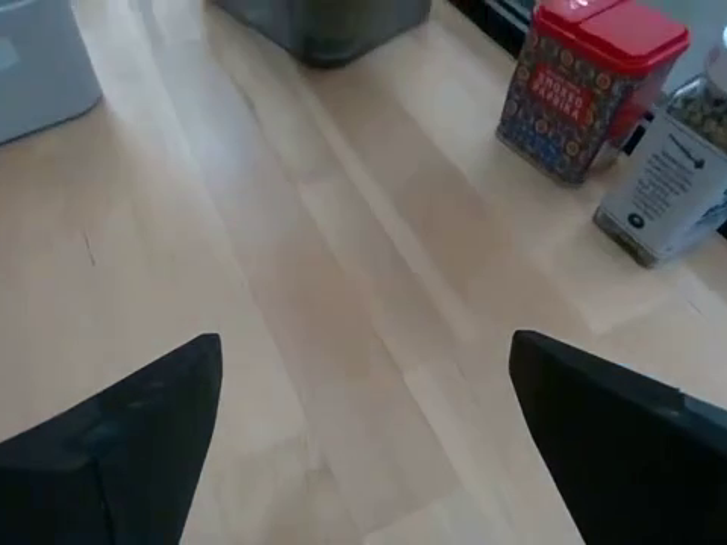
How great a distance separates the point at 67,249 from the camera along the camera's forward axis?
267 millimetres

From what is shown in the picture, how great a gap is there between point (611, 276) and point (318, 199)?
164 mm

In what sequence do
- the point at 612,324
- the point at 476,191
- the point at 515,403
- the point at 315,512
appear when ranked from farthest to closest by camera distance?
1. the point at 476,191
2. the point at 612,324
3. the point at 515,403
4. the point at 315,512

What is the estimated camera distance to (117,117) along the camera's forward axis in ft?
1.08

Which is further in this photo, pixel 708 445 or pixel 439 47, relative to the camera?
pixel 439 47

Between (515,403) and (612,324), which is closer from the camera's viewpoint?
(515,403)

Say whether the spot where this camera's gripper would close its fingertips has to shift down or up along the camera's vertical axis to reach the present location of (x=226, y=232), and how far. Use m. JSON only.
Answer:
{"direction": "up", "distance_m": 0.042}

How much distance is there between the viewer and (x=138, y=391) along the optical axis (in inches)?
2.79

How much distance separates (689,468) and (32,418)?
0.815 ft

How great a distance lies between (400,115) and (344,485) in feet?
0.77

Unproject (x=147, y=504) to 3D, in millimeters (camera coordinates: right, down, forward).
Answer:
(-31, 33, 67)

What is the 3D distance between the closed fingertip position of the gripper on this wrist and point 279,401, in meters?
0.13

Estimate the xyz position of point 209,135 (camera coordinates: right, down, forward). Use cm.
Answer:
(-10.2, -9.1, 32.0)

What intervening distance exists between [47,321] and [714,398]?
32.2 cm

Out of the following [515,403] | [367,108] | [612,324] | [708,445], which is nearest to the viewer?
[708,445]

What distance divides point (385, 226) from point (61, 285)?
0.18 metres

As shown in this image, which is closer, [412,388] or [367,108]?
[412,388]

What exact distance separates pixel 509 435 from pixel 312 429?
0.283 feet

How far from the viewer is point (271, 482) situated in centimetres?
20.5

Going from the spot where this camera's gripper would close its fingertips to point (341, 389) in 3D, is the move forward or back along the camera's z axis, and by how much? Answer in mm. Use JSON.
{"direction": "forward", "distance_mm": 119}

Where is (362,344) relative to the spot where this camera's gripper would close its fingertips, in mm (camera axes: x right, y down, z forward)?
(-2, 16, 131)

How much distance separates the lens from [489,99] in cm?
34.4

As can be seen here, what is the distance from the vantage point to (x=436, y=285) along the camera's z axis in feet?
0.86

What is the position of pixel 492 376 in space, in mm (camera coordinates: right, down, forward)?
(60, 48, 235)

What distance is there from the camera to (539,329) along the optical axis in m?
0.25

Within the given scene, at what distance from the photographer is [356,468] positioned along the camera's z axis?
0.687ft

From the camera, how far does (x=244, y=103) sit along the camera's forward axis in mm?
338
